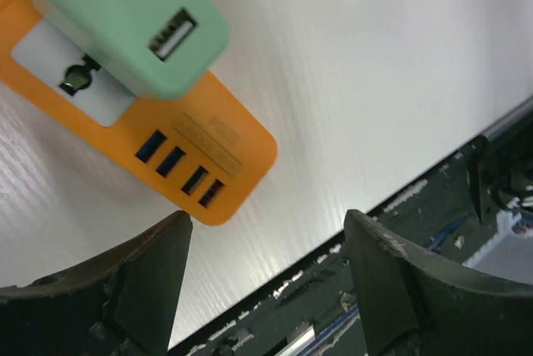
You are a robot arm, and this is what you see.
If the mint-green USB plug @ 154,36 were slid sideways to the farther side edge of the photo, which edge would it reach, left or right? Right
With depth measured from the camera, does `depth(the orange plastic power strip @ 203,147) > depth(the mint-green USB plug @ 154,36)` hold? Yes
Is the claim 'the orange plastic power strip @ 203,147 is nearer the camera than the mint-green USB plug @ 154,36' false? Yes
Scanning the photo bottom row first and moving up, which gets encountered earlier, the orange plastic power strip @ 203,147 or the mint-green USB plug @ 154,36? The orange plastic power strip
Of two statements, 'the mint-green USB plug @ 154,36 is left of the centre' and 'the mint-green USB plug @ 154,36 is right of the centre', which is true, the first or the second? The first
